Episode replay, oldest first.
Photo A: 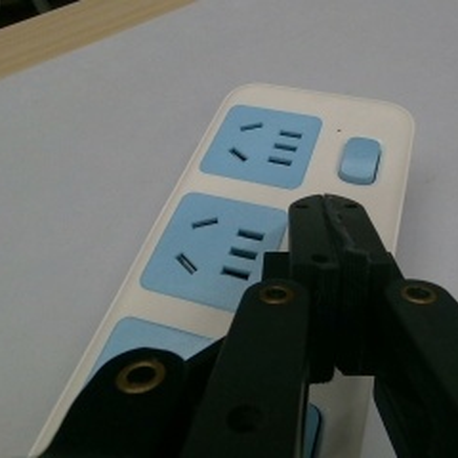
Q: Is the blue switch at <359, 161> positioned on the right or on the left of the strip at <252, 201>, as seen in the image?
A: Right
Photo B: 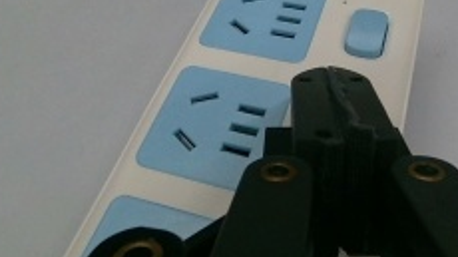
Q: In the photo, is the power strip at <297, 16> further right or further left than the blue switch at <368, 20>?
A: Left
